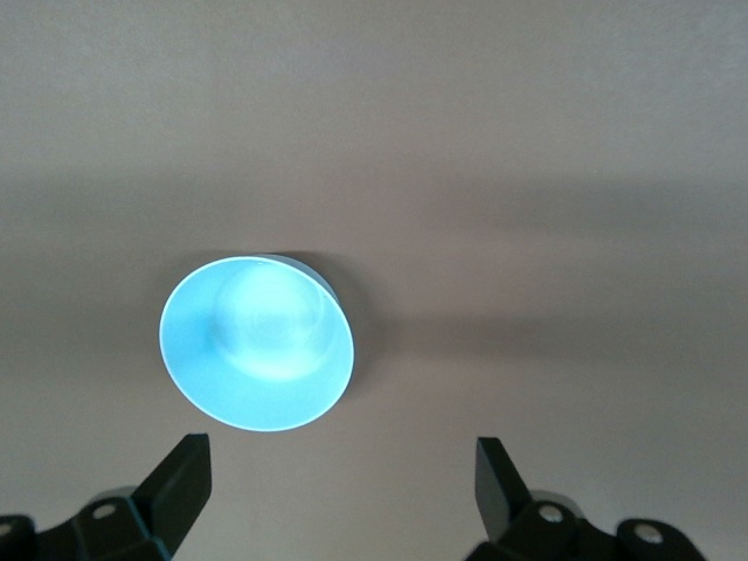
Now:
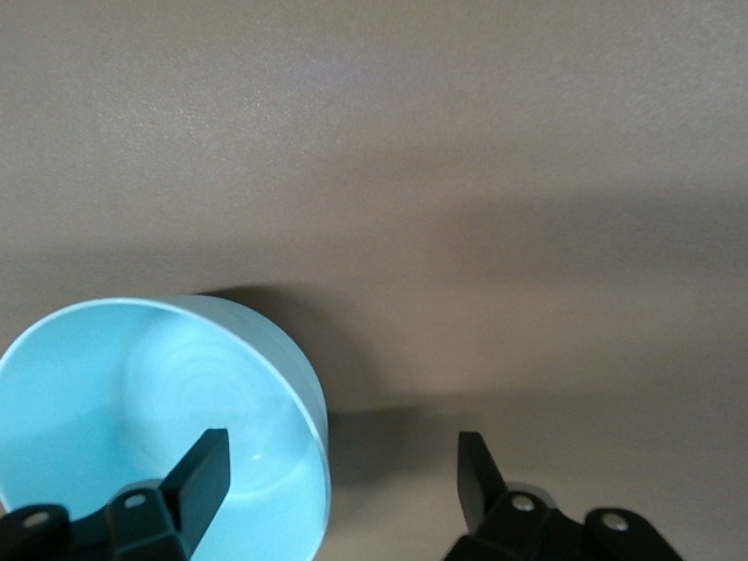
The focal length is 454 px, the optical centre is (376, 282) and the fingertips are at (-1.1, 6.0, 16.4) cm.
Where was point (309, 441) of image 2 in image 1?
[330, 343]
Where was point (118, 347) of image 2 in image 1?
[220, 281]
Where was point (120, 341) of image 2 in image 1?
[223, 278]
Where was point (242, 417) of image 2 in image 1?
[291, 326]
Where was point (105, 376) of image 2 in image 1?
[209, 298]
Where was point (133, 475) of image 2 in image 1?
[217, 357]
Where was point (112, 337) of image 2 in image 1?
[222, 274]
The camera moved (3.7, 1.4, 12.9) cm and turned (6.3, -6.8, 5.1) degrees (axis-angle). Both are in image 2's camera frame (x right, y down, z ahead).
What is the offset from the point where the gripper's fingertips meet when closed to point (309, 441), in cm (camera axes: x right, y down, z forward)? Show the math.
In image 1: (330, 343)
Lens distortion: small
With the camera's turn undone = (330, 343) rotated by (-6.3, 6.8, -5.1) degrees = (392, 396)
Shift in x = 392 - 309 = 83 px
Pixels from centre = 392 - 376 = 16 px
Depth = (focal length × move right - pixels from centre × move ahead) / shift = (454 × 3.7 - 16 × 12.9) / 83 = (1679.8 - 206.4) / 83 = 1473.4 / 83 = 17.8 cm
Right of the camera = (x - centre x) × depth / focal length = (309 - 376) × 17.8 / 454 = -2.6 cm
Down from the camera = (y - centre y) × depth / focal length = (441 - 282) × 17.8 / 454 = 6.2 cm
From the fingertips = (right, down, depth) - fingertips = (-2.6, 6.2, 17.8) - (-1.1, 6.0, 16.4) = (-1.5, 0.2, 1.4) cm
If I closed now, would that point be between the fingertips? maybe
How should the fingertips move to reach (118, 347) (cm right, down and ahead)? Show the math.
In image 1: (220, 281)
Lens distortion: small
With the camera's turn undone = (220, 281) rotated by (-6.3, 6.8, -5.1) degrees = (280, 342)
Shift in x = 280 - 118 = 162 px
Pixels from centre = 280 - 376 = -96 px
Depth = (focal length × move right - pixels from centre × move ahead) / shift = (454 × 3.7 - (-96) × 12.9) / 162 = (1679.8 - (-1238.4)) / 162 = 2918.2 / 162 = 18.0 cm
Right of the camera ≈ -10.4 cm
Down from the camera ≈ 2.6 cm
From the fingertips = (right, down, depth) - fingertips = (-10.4, 2.6, 18.0) - (-1.1, 6.0, 16.4) = (-9.3, -3.4, 1.6) cm
If I closed now, would that point be between the fingertips? no
